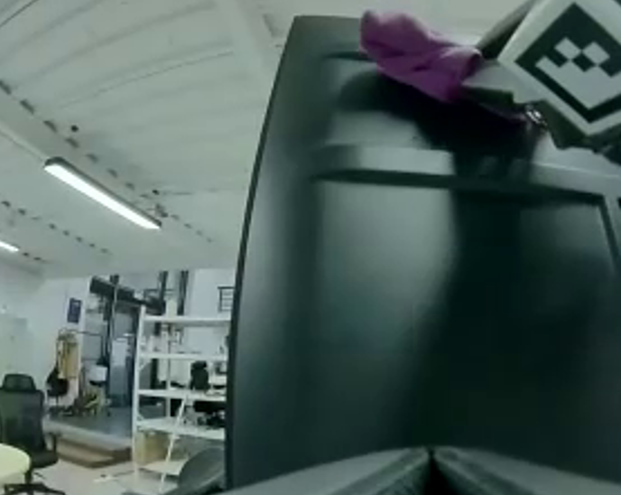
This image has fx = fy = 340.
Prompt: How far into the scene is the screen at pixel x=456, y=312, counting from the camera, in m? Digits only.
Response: 0.194

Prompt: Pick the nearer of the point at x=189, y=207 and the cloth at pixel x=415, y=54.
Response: cloth at pixel x=415, y=54

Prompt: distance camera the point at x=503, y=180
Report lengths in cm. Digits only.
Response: 22.8

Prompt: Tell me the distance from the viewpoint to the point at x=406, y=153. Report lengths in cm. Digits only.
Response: 24.2

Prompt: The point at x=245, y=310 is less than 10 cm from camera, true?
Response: No

